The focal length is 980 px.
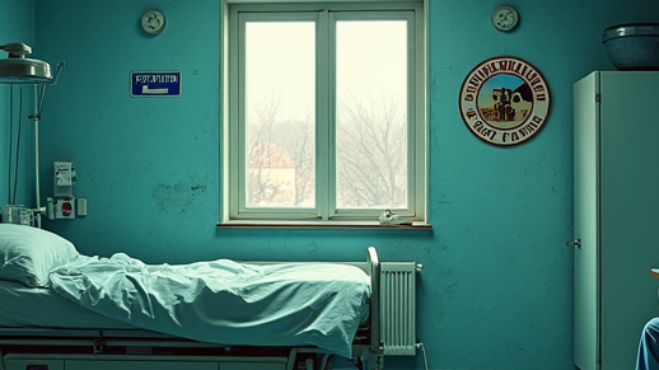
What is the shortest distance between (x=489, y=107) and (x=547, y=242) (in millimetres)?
878

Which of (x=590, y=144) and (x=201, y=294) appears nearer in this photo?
(x=201, y=294)

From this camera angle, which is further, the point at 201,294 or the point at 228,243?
the point at 228,243

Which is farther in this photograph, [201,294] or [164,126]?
[164,126]

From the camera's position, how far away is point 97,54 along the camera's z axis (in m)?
6.10

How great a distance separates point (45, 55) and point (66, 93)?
0.27 metres

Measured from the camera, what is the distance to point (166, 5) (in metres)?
6.09

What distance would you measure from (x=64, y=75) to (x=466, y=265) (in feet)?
8.93

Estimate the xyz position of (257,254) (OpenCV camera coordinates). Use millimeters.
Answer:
(-441, 431, 6009)

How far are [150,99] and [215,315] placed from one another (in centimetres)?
204

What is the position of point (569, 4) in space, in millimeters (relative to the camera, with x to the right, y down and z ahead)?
(1424, -1070, 5862)

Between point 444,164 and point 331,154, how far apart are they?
71 centimetres

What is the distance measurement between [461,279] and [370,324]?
1.45 meters

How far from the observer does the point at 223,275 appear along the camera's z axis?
4941 millimetres

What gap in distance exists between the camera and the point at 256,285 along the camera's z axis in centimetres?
455

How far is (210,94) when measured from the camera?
6.04 metres

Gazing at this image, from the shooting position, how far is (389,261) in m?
5.91

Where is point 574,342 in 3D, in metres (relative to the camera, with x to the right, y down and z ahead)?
(1.46, 0.94, 5.78)

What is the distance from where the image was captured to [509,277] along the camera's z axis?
5.85m

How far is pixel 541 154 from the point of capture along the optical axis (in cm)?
584

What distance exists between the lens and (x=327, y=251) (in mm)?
5965
